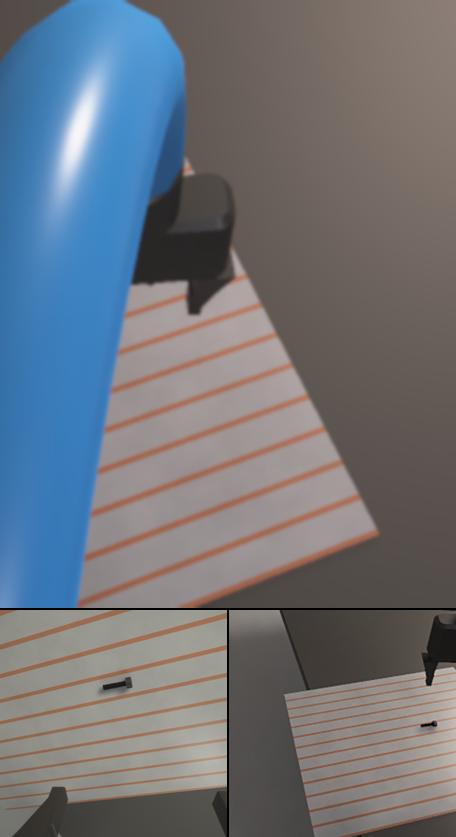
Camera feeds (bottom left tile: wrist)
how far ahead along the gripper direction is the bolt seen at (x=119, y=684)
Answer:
In the pointing direction, the distance still to close between the jaws and the bolt seen at (x=119, y=684) is 0.11 metres.
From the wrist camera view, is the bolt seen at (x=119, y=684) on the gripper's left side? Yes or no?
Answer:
Yes.
